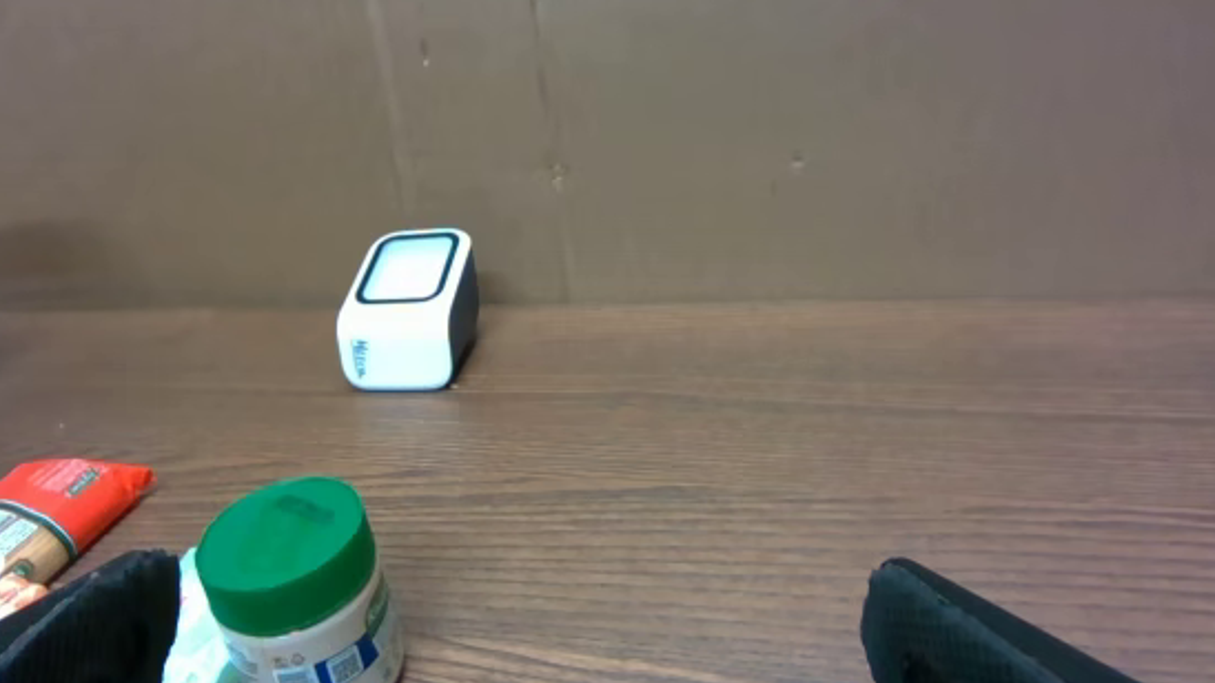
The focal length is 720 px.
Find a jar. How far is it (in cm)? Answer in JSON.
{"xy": [287, 555], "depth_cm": 26.7}
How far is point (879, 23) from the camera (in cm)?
48.8
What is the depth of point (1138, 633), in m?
0.281
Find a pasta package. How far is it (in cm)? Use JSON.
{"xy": [29, 522], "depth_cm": 39.6}
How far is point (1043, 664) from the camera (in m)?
0.065
